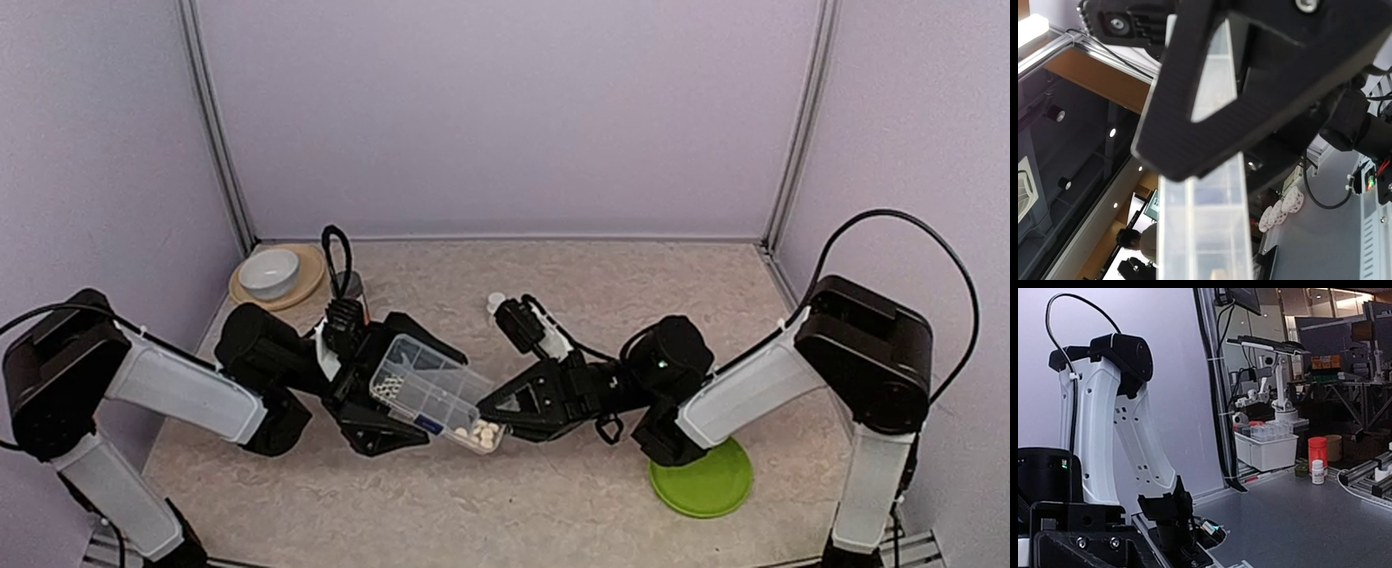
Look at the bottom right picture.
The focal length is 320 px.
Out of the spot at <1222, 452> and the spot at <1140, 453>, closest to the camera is the spot at <1140, 453>.
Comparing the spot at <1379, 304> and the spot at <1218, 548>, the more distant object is the spot at <1379, 304>.
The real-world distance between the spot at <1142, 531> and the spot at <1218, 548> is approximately 20 centimeters.
